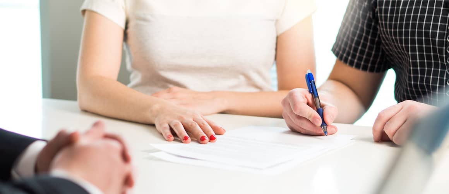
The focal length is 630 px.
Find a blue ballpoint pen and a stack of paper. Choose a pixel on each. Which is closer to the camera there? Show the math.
Blue ballpoint pen: pixel (316, 98), depth ~ 124.9 cm
Stack of paper: pixel (252, 149), depth ~ 109.0 cm
Depths: 109.0 < 124.9
Closer to the camera: stack of paper
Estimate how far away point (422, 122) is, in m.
0.59
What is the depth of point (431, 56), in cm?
143.6
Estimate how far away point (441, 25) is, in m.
1.40
